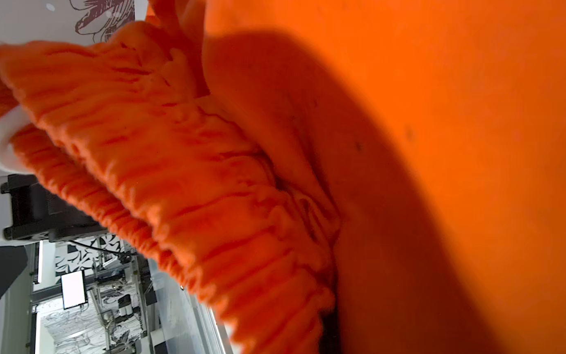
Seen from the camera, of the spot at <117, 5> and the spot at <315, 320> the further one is the spot at <117, 5>.
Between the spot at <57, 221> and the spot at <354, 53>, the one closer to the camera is the spot at <354, 53>.
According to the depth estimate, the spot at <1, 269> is 82 centimetres from the camera.
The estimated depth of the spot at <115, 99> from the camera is 7 centimetres.
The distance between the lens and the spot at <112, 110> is 7 centimetres.
